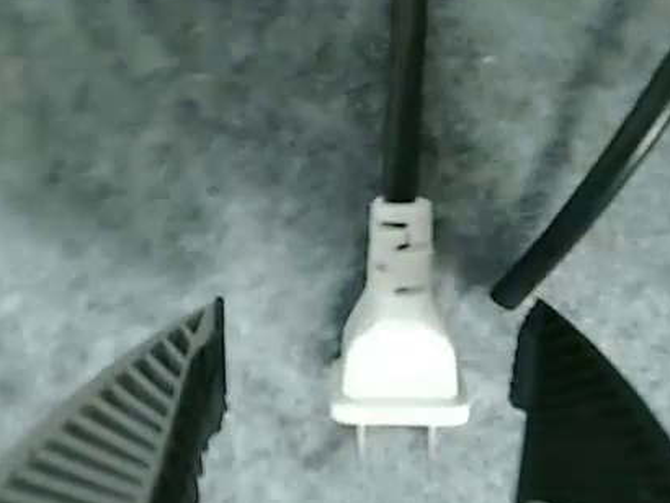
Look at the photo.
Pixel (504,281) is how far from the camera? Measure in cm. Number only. 14.2
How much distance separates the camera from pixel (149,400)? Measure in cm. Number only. 10.3
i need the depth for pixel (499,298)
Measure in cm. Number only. 14.4
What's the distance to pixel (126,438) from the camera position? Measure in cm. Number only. 9.6
